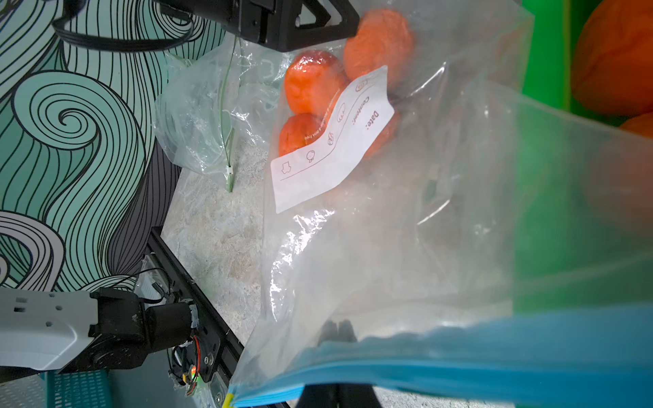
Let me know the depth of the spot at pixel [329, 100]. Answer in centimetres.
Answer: Roughly 22.7 centimetres from the viewpoint.
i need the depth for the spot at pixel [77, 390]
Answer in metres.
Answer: Looks like 0.492 metres.
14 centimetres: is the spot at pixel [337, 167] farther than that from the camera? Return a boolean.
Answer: True
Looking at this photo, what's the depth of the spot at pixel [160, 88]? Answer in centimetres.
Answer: Maybe 53.3 centimetres.
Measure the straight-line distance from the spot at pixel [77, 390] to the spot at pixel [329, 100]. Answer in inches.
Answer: My estimate is 30.2 inches.
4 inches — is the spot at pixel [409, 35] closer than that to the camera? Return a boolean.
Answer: False
